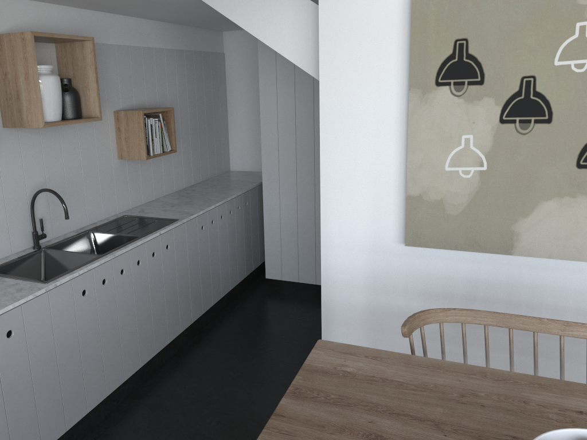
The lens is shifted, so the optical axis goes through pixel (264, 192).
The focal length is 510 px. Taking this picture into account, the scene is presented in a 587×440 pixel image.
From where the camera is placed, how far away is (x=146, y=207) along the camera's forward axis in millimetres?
3855

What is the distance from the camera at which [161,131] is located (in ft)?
12.2

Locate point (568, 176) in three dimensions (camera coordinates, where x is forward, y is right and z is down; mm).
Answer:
(2257, 1355, -74)

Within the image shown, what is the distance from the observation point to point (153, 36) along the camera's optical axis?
399 centimetres

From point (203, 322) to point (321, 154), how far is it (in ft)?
5.76

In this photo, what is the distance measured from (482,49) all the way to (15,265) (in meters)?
2.59

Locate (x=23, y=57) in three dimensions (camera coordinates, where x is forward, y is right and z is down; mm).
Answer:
(2592, -1233, -693)

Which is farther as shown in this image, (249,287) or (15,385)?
(249,287)

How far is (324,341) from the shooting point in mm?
1781

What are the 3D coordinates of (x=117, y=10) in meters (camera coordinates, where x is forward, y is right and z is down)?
(3.37, -0.98, -1.22)

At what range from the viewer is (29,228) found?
296cm

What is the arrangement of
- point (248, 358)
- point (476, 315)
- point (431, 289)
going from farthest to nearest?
1. point (248, 358)
2. point (431, 289)
3. point (476, 315)

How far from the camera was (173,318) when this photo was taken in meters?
3.40

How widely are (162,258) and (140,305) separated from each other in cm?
34

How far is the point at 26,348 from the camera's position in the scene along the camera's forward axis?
7.44 ft

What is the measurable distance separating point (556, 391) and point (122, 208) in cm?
299

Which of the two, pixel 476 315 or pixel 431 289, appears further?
pixel 431 289

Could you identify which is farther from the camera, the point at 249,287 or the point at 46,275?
the point at 249,287

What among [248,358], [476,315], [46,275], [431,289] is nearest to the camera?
[476,315]

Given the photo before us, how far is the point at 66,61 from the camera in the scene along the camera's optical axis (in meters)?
3.05

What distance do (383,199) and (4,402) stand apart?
78.8 inches

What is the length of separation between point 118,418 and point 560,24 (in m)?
2.91

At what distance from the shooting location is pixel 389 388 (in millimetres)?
1501
